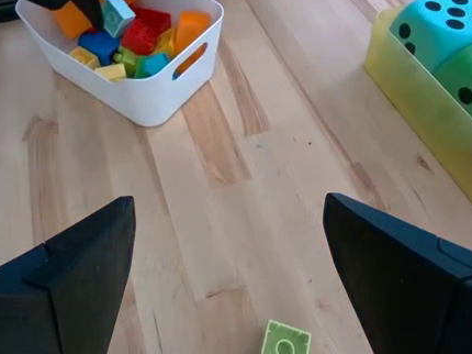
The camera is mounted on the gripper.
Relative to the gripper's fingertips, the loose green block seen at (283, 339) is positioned 0.047 metres to the right, 0.160 metres down and 0.098 metres forward.
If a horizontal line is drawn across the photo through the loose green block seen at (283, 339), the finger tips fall above it.
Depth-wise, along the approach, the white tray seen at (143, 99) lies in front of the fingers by 0.242 metres.
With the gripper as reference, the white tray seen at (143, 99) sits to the left.
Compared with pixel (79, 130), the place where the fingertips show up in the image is lower.
